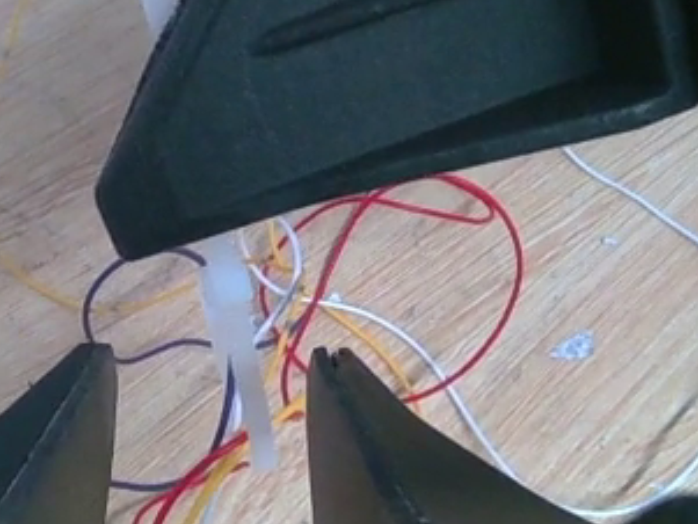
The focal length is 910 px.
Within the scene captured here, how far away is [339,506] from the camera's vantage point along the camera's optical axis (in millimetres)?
105

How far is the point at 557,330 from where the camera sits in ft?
1.107

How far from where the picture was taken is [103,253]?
1.058 feet

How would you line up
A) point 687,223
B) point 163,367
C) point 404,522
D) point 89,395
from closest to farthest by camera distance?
point 404,522, point 89,395, point 163,367, point 687,223

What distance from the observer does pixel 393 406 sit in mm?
113

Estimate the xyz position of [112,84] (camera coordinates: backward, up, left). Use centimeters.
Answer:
(-35.6, 7.1, 9.5)

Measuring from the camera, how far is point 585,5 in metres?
0.129

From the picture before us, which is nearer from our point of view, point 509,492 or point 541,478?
point 509,492

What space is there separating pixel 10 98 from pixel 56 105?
0.062 ft

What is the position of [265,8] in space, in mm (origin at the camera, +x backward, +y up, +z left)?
(-123, 35, 12)

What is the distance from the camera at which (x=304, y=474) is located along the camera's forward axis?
0.299 meters

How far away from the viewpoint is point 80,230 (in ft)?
1.067

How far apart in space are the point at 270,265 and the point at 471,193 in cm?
8.4

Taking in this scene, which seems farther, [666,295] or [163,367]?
[666,295]

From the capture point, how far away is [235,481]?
11.57 inches

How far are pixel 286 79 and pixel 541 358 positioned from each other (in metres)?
0.225

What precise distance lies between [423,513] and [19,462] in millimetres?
40

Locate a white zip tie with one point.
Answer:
[242, 339]
